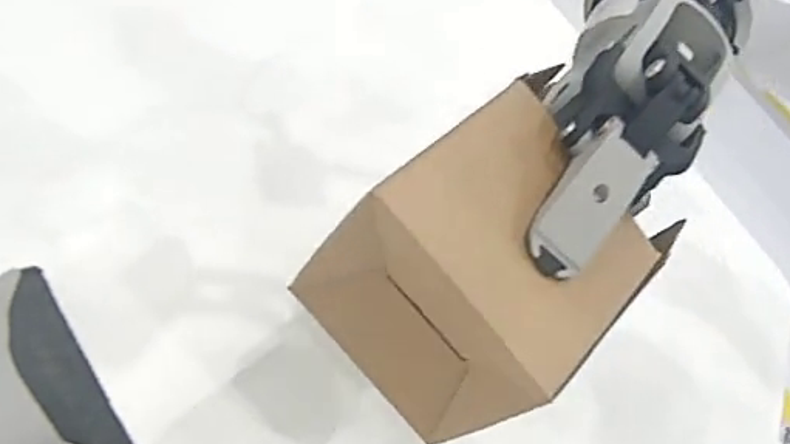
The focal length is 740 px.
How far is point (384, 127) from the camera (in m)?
0.452
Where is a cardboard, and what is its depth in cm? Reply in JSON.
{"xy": [427, 286], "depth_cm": 23.2}
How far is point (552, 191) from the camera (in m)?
0.254
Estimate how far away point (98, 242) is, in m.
0.300
